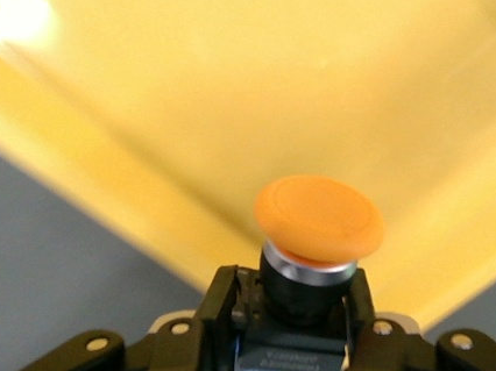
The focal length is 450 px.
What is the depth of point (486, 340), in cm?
10.8
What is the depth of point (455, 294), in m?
0.27
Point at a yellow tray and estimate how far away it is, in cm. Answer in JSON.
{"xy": [172, 36], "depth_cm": 22.1}
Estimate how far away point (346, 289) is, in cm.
13.7
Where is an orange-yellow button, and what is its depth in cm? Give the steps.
Pixel: (314, 216)
Endpoints: (257, 219), (382, 219)
Span in the image = 382 − 257 = 125 px
Physical span ≈ 3.8 cm
Depth = focal length × physical span ÷ span in the image = 450 × 3.8 ÷ 125 = 13.7 cm
